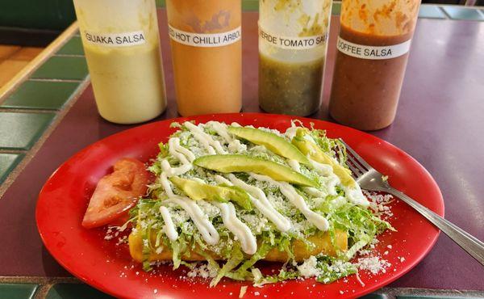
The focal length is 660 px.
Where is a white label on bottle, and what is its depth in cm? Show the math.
Location: (373, 50)
Opposite edges: (338, 48), (407, 51)
Size in pixels = sqrt((407 - 338)^2 + (51 - 48)^2) = 69 px
Real size: about 5.8 cm
Depth = focal length * real size / size in pixels = 660 * 5.8 / 69 = 55.5 cm
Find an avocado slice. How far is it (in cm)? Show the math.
Location: (252, 167)
Opposite edges: (195, 159), (315, 182)
Size in pixels = sqrt((315 - 195)^2 + (182 - 159)^2) = 122 px
Real size: about 8.7 cm
Depth = focal length * real size / size in pixels = 660 * 8.7 / 122 = 47.1 cm
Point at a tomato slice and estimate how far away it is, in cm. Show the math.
Location: (117, 193)
Opposite edges: (87, 228), (142, 163)
Size in pixels = sqrt((142 - 87)^2 + (228 - 163)^2) = 85 px
Real size: about 6.4 cm
Depth = focal length * real size / size in pixels = 660 * 6.4 / 85 = 49.7 cm
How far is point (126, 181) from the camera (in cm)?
51.0
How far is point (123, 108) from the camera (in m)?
0.594
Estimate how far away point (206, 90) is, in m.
0.585
